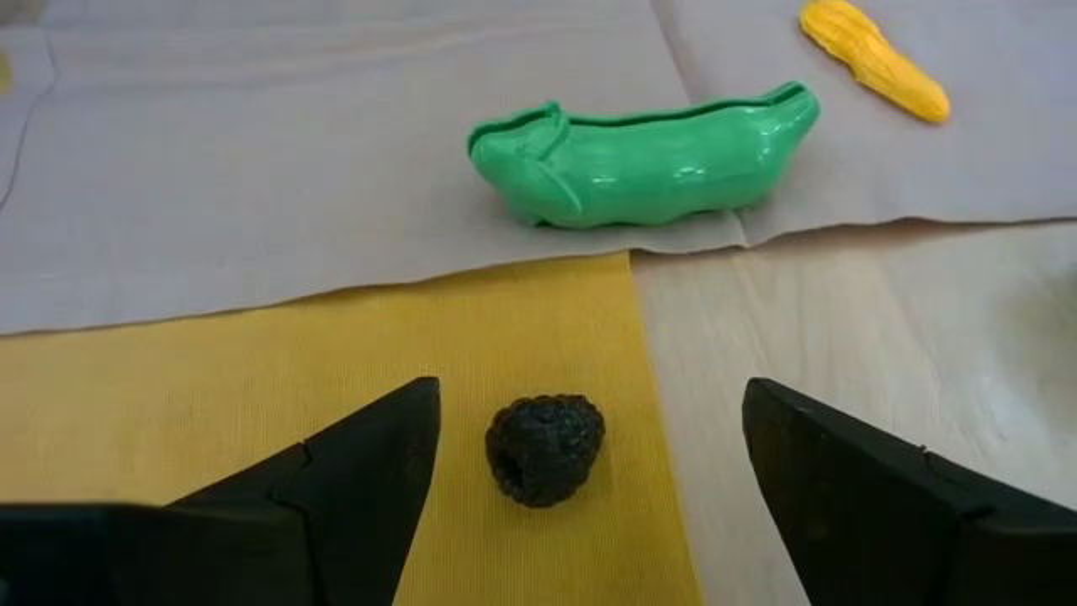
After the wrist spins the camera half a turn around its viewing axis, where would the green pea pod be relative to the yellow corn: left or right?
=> Right.
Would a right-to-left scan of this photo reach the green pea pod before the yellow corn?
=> No.
